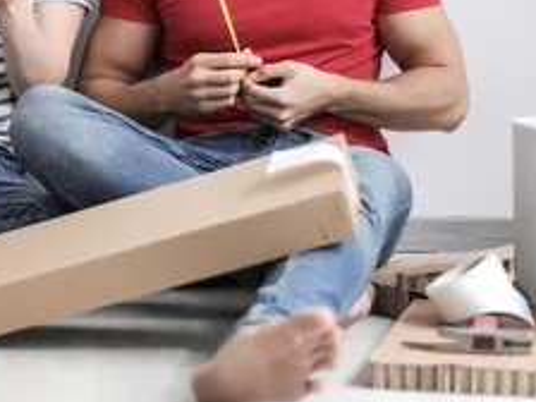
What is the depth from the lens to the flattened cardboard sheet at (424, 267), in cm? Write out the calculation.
Edge pixels: (372, 301), (513, 250)
Physical span parallel to the image plane ≈ 20.8 cm
Span in pixels = √((513 - 372)² + (301 - 250)²) = 150 px
Focal length ≈ 1640 px
Distance = focal length · physical span / span in pixels = 1640 · 20.8 / 150 = 227.4 cm
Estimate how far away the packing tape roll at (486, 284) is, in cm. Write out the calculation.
Edge pixels: (425, 295), (524, 296)
Physical span parallel to the image plane ≈ 12.0 cm
Span in pixels = √((524 - 425)² + (296 - 295)²) = 99 px
Distance = focal length · physical span / span in pixels = 1640 · 12.0 / 99 = 198.8 cm
